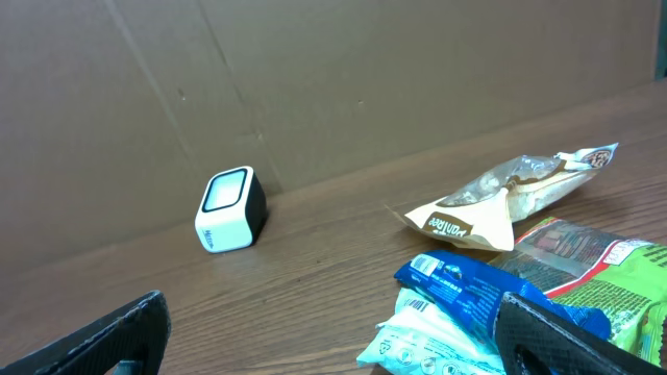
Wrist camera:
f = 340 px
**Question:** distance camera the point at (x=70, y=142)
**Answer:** Roughly 0.649 metres from the viewpoint.

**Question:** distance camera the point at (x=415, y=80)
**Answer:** Roughly 0.576 metres from the viewpoint.

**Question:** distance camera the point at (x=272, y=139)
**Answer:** Roughly 0.631 metres from the viewpoint.

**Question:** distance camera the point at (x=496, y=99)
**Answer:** Roughly 0.583 metres from the viewpoint.

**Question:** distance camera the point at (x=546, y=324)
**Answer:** Roughly 0.073 metres from the viewpoint.

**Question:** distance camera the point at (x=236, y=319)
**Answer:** Roughly 0.386 metres from the viewpoint.

